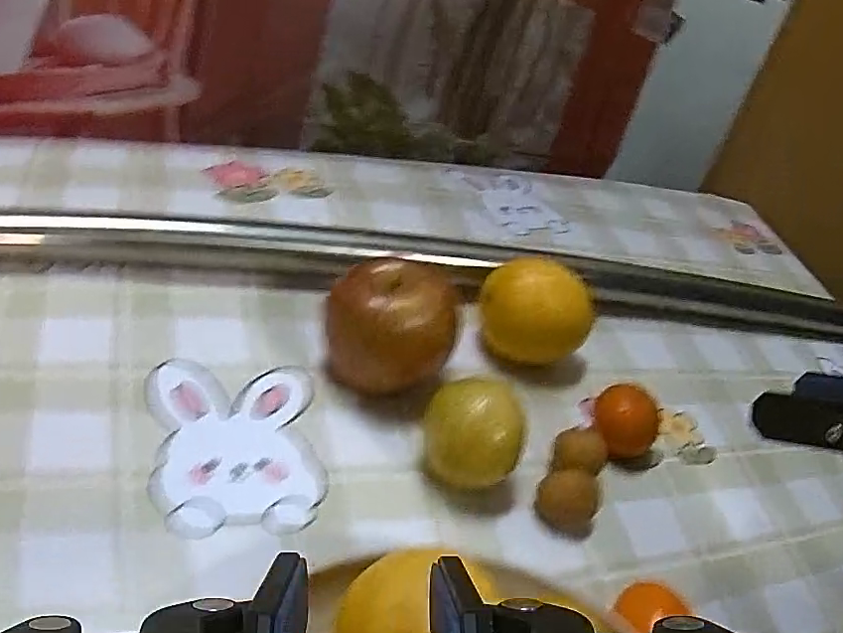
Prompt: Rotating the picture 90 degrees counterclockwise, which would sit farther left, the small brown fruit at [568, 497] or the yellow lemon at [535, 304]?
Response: the yellow lemon

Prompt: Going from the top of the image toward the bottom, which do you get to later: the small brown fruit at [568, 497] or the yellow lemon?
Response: the small brown fruit

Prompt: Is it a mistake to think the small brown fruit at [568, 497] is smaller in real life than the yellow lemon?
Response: no

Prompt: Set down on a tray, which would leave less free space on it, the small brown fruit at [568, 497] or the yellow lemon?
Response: the yellow lemon

